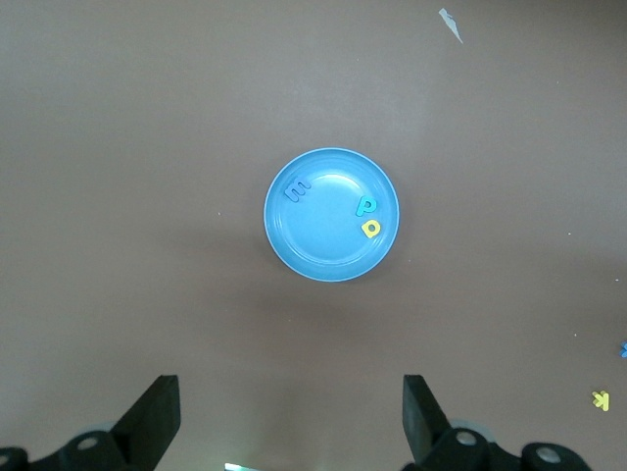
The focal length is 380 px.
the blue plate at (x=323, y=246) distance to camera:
22.9 in.
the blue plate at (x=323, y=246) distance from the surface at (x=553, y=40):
17.2 in.
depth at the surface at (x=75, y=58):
21.5 in.
